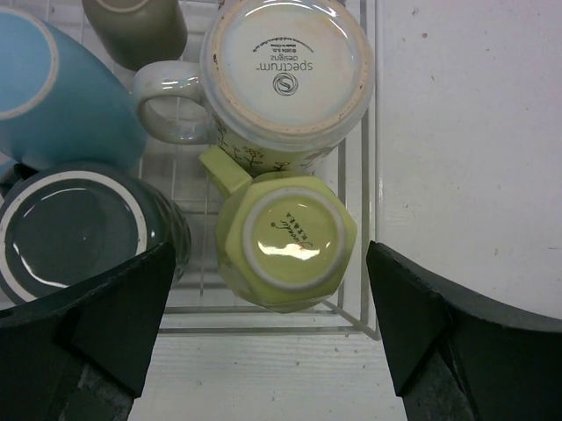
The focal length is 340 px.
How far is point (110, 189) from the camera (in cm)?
17.5
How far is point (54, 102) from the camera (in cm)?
16.6
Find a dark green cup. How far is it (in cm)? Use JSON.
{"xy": [75, 228], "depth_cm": 17.2}
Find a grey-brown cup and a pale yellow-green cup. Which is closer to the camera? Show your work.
Grey-brown cup: at (136, 31), depth: about 22.6 cm
Pale yellow-green cup: at (286, 239), depth: about 15.7 cm
Compare the depths: 15.7 < 22.6
Closer: pale yellow-green cup
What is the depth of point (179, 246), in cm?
22.3
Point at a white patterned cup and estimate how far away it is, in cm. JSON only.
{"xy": [286, 70], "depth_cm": 16.2}
